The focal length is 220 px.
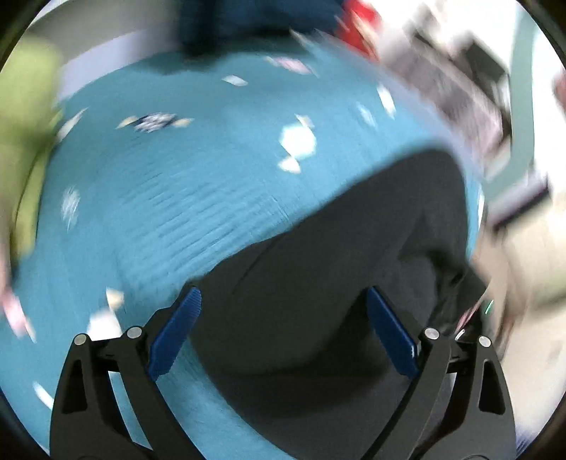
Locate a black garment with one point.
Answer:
[353,230]

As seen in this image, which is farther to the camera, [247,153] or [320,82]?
[320,82]

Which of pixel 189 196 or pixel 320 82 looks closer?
pixel 189 196

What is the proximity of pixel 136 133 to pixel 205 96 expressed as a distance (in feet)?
0.723

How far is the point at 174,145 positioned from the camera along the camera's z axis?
16.28 inches

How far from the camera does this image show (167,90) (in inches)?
19.48

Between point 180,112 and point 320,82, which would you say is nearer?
point 180,112

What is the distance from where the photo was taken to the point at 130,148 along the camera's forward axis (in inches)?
15.30

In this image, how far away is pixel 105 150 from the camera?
0.373m

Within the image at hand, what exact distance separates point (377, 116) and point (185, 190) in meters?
0.624

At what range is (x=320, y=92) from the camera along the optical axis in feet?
1.971

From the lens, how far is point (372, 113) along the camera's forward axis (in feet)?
2.009

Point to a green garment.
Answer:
(25, 124)

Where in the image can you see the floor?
(523,247)

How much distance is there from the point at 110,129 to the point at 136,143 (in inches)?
5.42

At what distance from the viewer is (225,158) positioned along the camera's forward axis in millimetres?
421

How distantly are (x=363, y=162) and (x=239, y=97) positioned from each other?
1.242 ft

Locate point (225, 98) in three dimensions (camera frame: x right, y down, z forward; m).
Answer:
(-0.161, -0.360, 0.508)

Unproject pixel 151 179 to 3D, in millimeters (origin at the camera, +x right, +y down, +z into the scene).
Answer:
(-262, -101, 369)

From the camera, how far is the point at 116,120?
0.416 m

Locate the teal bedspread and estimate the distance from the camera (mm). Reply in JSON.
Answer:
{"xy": [176, 195], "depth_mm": 364}
